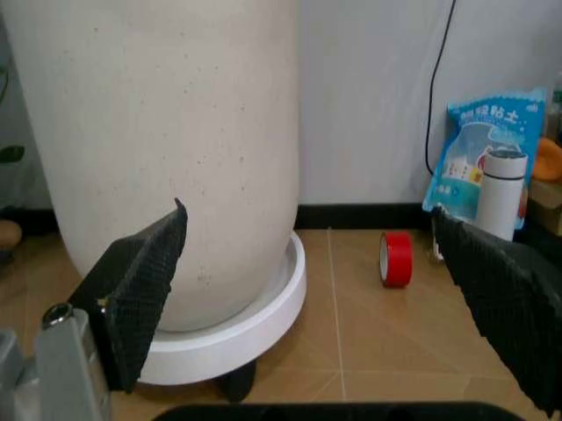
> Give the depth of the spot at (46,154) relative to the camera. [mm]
338
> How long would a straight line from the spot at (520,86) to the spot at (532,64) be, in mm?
43
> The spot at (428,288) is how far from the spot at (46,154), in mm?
702
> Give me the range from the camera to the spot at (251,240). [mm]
381
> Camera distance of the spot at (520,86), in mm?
724
